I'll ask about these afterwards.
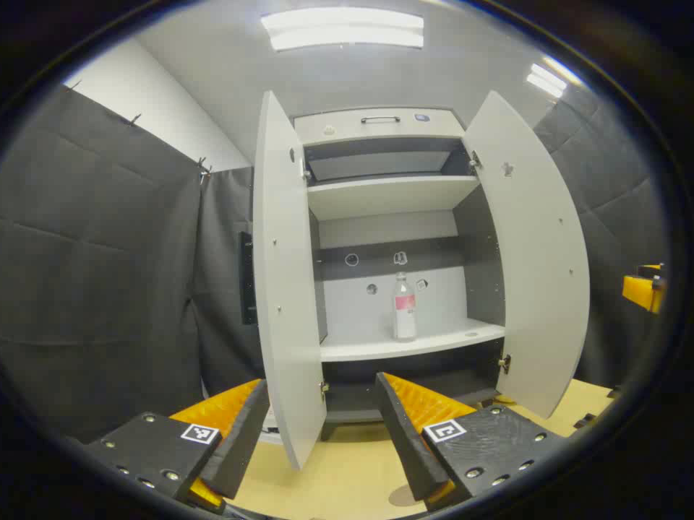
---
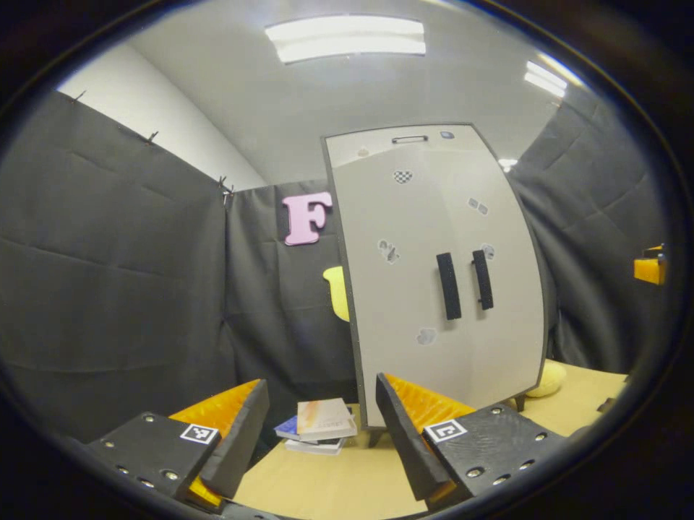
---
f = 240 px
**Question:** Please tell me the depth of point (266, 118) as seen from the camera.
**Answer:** 1904 mm.

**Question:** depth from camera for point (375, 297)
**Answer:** 540 mm.

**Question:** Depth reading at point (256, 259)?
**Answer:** 1098 mm.

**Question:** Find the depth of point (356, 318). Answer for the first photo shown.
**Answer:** 765 mm.

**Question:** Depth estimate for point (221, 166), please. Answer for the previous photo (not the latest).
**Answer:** 1927 mm.

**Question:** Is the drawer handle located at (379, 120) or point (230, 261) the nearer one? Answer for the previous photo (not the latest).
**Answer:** The drawer handle located at (379, 120).

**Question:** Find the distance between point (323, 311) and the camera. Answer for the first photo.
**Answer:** 710 mm.

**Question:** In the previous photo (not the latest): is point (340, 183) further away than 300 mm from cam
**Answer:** Yes.

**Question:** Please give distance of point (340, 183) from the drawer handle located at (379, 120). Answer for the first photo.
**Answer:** 278 mm.

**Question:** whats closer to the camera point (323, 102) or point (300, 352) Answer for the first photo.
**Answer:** Point (300, 352).

